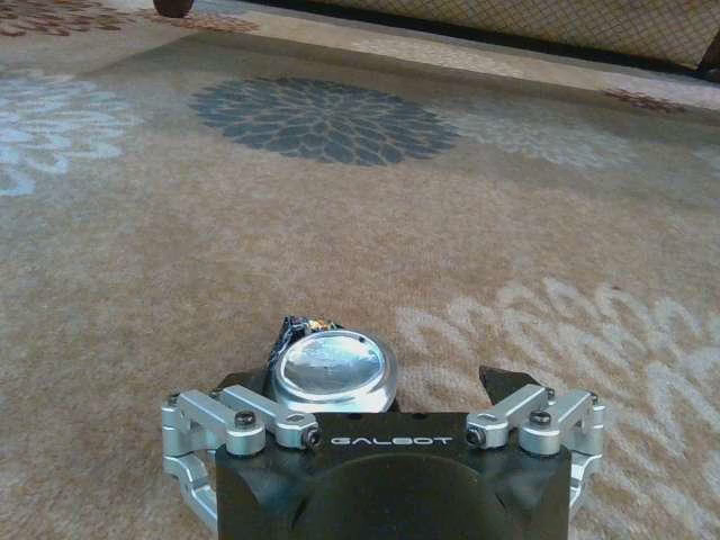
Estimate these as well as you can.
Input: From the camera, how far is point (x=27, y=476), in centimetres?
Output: 18.2
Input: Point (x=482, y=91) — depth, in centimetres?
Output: 88.5
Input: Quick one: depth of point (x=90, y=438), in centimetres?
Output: 19.9
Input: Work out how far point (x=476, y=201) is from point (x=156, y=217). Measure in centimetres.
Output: 30.7
